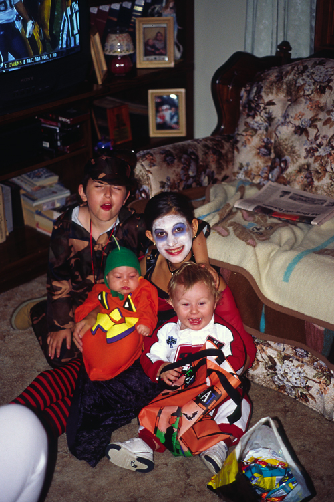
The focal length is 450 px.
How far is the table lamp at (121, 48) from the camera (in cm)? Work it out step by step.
Opposite edges: (111, 28), (126, 72)
True size ≈ 28.9 cm
Size in the image = sqrt((126 - 111)^2 + (72 - 28)^2) = 46 px
Depth = focal length * true size / size in the image = 450 * 28.9 / 46 = 282.7 cm
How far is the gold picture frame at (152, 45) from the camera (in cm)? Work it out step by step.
Opposite edges: (155, 17), (155, 67)
True size ≈ 32.9 cm
Size in the image = 67 - 17 = 50 px
Depth = focal length * true size / size in the image = 450 * 32.9 / 50 = 296.1 cm
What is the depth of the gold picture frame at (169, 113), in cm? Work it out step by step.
Opposite edges: (166, 89), (166, 137)
True size ≈ 34.0 cm
Size in the image = 137 - 89 = 48 px
Depth = focal length * true size / size in the image = 450 * 34.0 / 48 = 318.8 cm
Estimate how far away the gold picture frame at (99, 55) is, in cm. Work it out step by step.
Opposite edges: (91, 29), (103, 79)
True size ≈ 30.5 cm
Size in the image = sqrt((103 - 91)^2 + (79 - 29)^2) = 51 px
Depth = focal length * true size / size in the image = 450 * 30.5 / 51 = 269.1 cm
